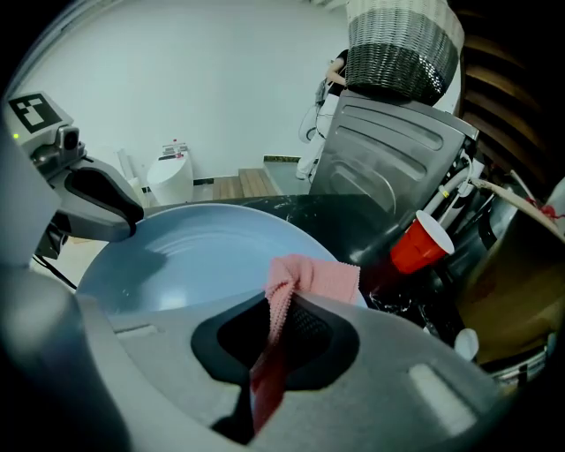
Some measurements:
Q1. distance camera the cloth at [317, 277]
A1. 0.120 m

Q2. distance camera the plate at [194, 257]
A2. 0.122 m

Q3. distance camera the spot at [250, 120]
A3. 1.331 m

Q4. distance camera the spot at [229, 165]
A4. 1.651 m

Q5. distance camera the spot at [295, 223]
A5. 0.189 m

